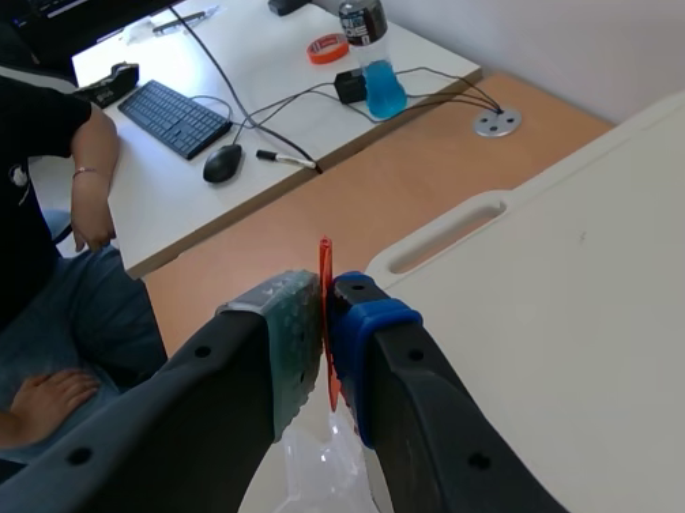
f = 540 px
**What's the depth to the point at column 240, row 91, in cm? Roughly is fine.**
Depth: 117 centimeters.

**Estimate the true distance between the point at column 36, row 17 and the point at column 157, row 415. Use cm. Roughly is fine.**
Around 128 centimeters, point to point.

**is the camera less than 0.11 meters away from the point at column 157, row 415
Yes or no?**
yes

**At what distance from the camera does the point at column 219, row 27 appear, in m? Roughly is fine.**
Its depth is about 1.48 meters.

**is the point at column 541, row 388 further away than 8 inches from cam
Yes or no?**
yes

